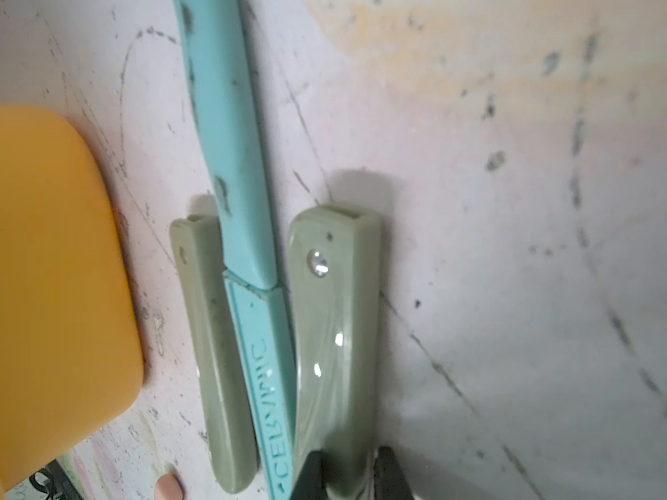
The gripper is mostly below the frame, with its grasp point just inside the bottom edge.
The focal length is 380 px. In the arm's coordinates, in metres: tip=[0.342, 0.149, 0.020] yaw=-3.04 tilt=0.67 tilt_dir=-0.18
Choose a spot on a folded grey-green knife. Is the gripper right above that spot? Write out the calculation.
Folded grey-green knife: at (337, 334)
Where the gripper would land: (347, 472)
Gap right in the picture ~ -0.001 m
Gap up in the picture ~ 0.037 m
Picture right, in the arm's axes = (cos(yaw), sin(yaw)) = (cos(-3.04), sin(-3.04)) = (-0.995, -0.101)
Picture up, in the arm's axes = (-sin(yaw), cos(yaw)) = (0.101, -0.995)
Move = gap right * picture right + gap up * picture up = -0.001 * (-0.995, -0.101) + 0.037 * (0.101, -0.995) = (0.005, -0.037) m
New position = tip + move = (0.342, 0.149) + (0.005, -0.037) = (0.347, 0.112) m
Distance to move = sqrt(0.005**2 + (-0.037)**2) = 0.037 m
Lined up (within 0.02 m)? 0.037 >= 0.02, so no
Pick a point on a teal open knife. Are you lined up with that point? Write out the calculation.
Teal open knife: at (219, 101)
Where the gripper would land: (347, 472)
Gap right in the picture ~ -0.035 m
Gap up in the picture ~ 0.083 m
Picture right, in the arm's axes = (cos(yaw), sin(yaw)) = (cos(-3.04), sin(-3.04)) = (-0.995, -0.101)
Picture up, in the arm's axes = (-sin(yaw), cos(yaw)) = (0.101, -0.995)
Move = gap right * picture right + gap up * picture up = -0.035 * (-0.995, -0.101) + 0.083 * (0.101, -0.995) = (0.043, -0.079) m
New position = tip + move = (0.342, 0.149) + (0.043, -0.079) = (0.385, 0.070) m
Distance to move = sqrt(0.043**2 + (-0.079)**2) = 0.090 m
Lined up (within 0.02 m)? 0.090 >= 0.02, so no
